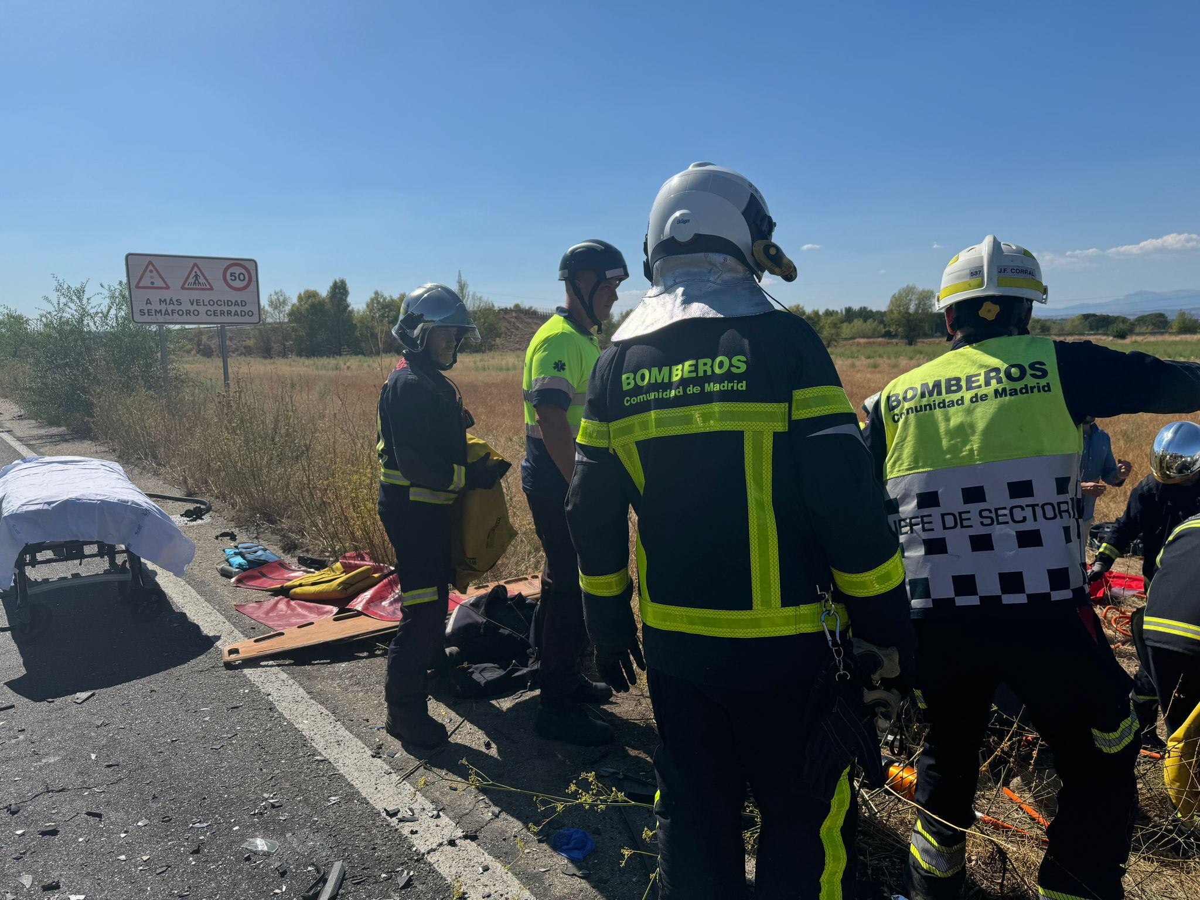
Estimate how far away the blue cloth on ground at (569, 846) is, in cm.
298.2
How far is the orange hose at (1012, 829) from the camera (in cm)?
289.6
